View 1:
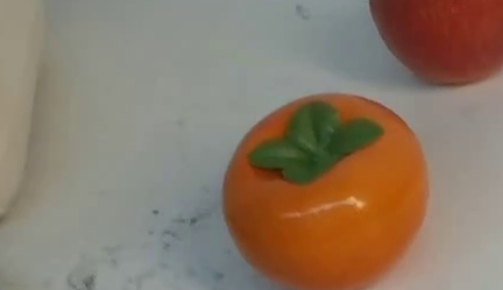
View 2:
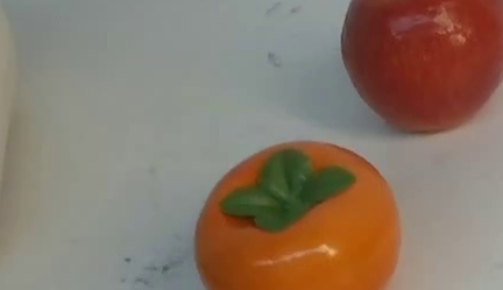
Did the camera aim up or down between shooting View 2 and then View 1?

Down

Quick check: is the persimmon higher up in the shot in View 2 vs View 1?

No

